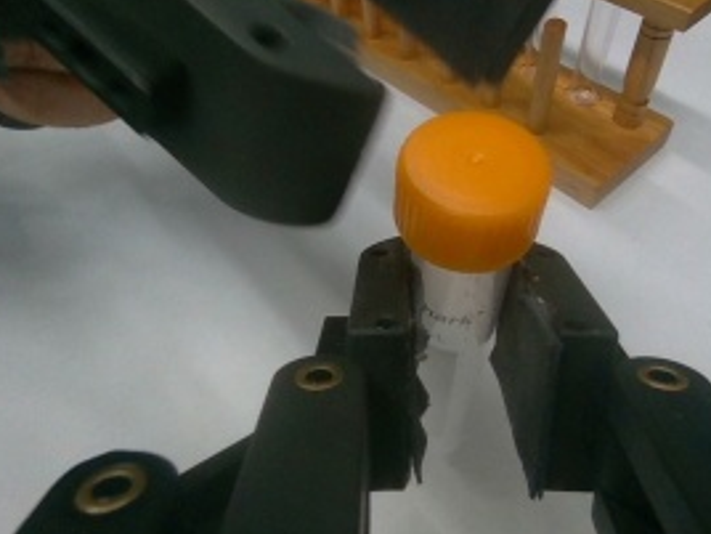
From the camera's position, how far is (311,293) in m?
0.246

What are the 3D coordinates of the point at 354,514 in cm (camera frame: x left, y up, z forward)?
(0.0, -2.2, 5.1)

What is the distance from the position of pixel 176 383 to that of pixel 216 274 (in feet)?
0.171

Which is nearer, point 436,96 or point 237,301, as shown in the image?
point 237,301

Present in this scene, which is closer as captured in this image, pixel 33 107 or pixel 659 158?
pixel 33 107

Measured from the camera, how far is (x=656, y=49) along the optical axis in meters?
0.241

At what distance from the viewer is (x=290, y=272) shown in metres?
0.254

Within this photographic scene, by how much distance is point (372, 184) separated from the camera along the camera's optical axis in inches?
11.21

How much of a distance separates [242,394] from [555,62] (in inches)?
7.49

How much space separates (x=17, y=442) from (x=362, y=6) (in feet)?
0.950

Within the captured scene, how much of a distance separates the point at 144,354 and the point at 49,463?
48mm

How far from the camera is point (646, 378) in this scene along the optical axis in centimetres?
6.8

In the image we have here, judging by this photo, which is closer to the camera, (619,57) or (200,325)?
(200,325)

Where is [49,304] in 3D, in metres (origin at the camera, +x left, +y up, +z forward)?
(0.129, -0.016, 0.253)

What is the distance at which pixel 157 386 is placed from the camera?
22.5 centimetres

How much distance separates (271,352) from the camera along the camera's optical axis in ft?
0.755

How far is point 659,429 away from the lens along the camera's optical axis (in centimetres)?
5.9

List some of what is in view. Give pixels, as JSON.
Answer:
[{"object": "orange cap", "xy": [473, 189]}]
